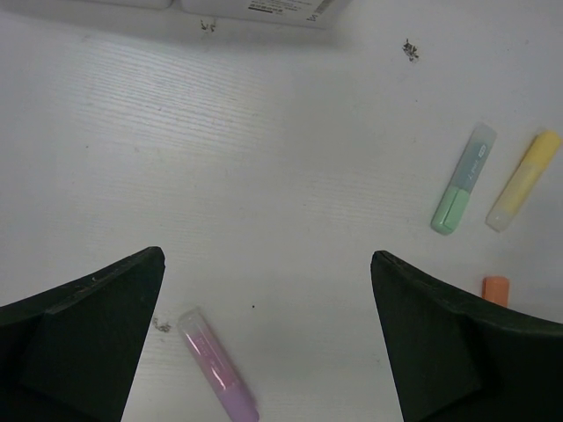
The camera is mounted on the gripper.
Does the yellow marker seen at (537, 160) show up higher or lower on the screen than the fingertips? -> higher
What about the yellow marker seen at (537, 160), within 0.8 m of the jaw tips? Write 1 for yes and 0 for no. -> 1
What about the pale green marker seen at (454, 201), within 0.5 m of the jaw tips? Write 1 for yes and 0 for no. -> 1
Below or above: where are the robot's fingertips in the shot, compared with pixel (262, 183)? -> below
